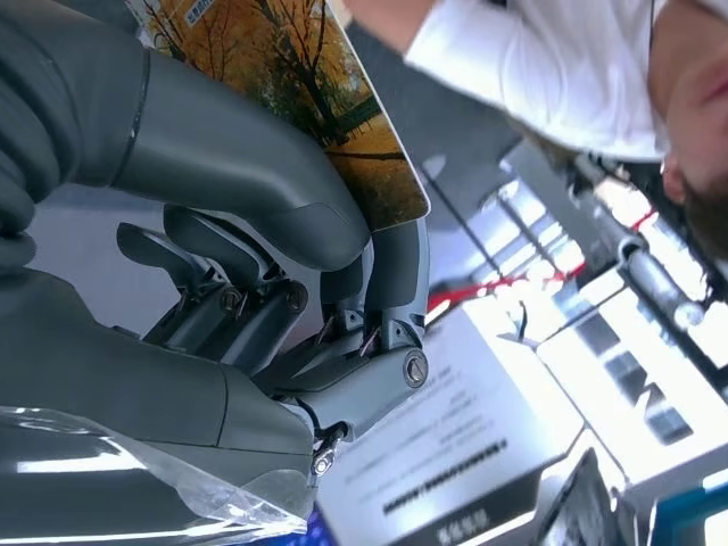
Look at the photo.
the surface at (413, 422) to the surface at (375, 507) straight line - 1.11 m.
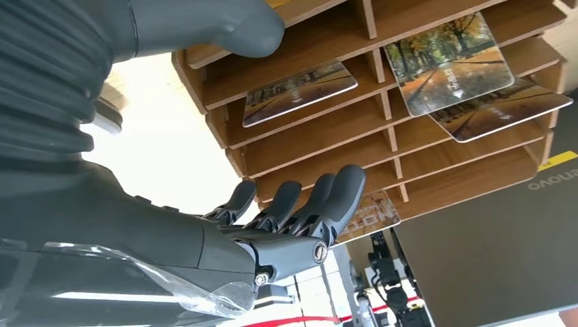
the surface at (215, 186) to the surface at (561, 123) straight line - 0.46 m.
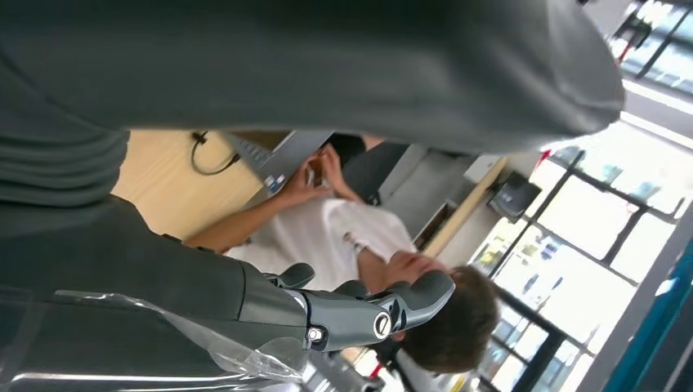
the surface at (166, 180) to the surface at (277, 241) straight line - 0.29 m.
